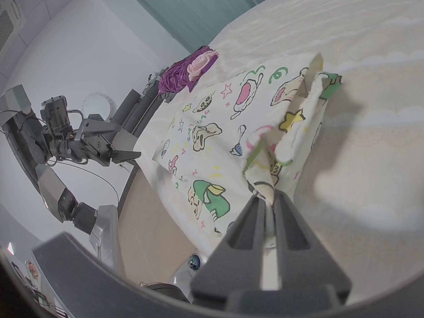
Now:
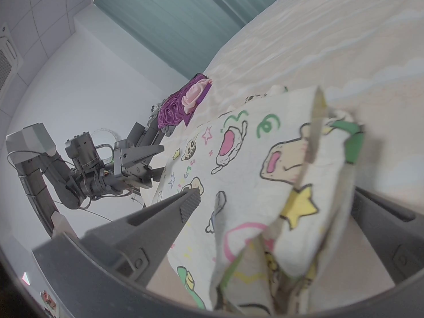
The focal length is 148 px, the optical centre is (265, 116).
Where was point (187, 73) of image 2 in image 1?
[188, 46]
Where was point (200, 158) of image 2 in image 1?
[215, 109]
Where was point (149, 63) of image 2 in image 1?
[152, 31]
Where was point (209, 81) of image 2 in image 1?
[216, 53]
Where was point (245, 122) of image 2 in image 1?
[261, 74]
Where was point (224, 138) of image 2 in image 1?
[242, 90]
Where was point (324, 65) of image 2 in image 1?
[326, 48]
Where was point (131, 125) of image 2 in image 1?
[127, 91]
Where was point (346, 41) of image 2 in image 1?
[347, 33]
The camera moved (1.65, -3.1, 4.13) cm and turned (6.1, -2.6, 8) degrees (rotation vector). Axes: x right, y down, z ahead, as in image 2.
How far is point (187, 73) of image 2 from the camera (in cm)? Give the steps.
Match in image 1: (188, 46)
Lens distortion: too large to triangulate
Depth by eye: about 235.5 cm
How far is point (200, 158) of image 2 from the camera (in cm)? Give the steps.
Match in image 1: (215, 109)
Lens distortion: too large to triangulate
Depth by eye: about 15.0 cm
